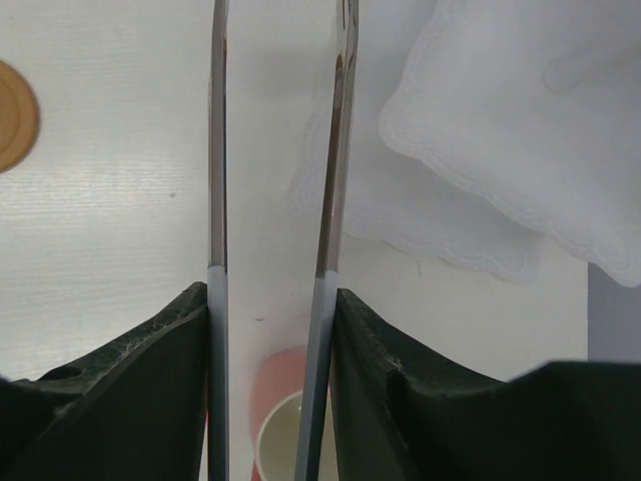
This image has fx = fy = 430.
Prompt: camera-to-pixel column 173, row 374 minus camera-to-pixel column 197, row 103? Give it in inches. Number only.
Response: -10.1

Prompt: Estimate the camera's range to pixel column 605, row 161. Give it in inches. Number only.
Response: 11.0

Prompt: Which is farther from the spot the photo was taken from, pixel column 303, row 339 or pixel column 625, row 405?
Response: pixel column 303, row 339

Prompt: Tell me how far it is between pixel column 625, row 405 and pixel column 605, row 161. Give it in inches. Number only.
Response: 11.6

